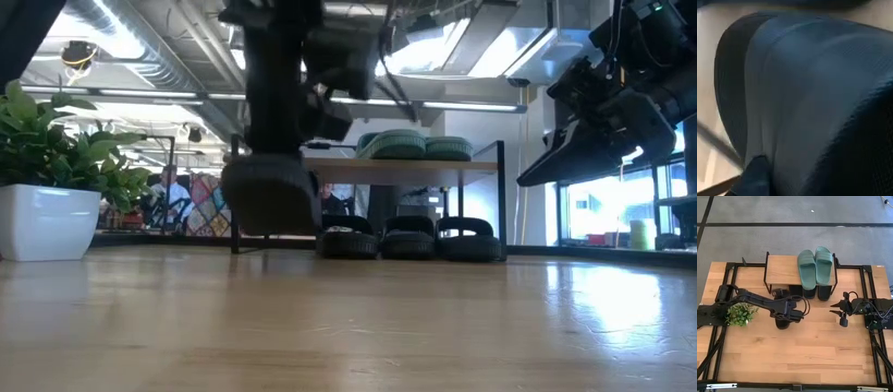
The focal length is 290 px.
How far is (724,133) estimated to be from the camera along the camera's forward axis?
0.242 metres

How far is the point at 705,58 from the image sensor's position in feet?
0.818

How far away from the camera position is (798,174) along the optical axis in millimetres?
78

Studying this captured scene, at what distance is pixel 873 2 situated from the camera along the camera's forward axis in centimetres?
16.9

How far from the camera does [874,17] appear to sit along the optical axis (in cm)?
16.9

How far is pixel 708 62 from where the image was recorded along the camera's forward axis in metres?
0.247

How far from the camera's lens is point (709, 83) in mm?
247

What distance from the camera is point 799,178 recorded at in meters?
0.076

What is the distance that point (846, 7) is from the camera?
6.54 inches
